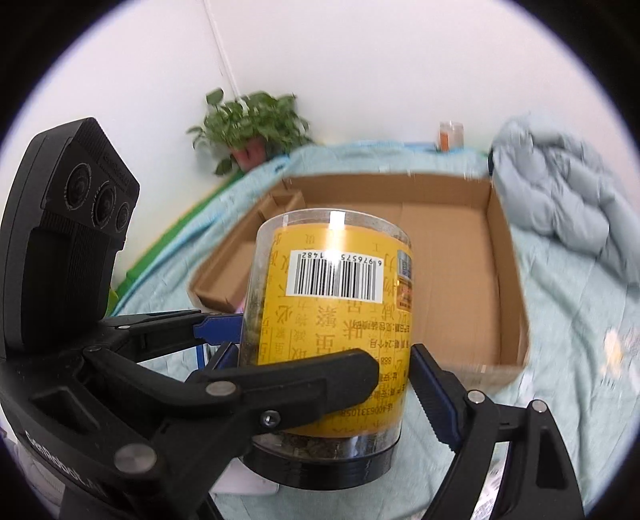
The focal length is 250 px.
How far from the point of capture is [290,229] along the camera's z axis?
10.5cm

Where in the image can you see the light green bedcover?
(568, 340)

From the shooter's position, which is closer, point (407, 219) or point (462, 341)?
point (462, 341)

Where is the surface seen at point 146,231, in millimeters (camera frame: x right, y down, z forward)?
(-693, -161, 779)

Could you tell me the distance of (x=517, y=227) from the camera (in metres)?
0.366

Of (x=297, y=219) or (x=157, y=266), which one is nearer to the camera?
(x=297, y=219)

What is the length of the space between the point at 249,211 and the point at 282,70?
789 mm

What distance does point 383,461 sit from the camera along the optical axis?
8.3 centimetres

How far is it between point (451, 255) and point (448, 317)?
119mm

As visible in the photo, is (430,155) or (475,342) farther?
(430,155)

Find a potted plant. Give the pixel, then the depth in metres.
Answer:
[252,124], 0.762 metres

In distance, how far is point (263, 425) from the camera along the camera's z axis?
54 millimetres

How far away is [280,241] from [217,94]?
1.101m

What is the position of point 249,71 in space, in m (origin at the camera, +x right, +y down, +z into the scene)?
(-0.334, -0.912, 0.801)

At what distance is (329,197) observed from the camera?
1.825 ft

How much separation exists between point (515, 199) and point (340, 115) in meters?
0.781

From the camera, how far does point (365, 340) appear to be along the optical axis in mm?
90

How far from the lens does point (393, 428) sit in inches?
3.58

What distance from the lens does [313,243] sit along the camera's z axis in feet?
0.326
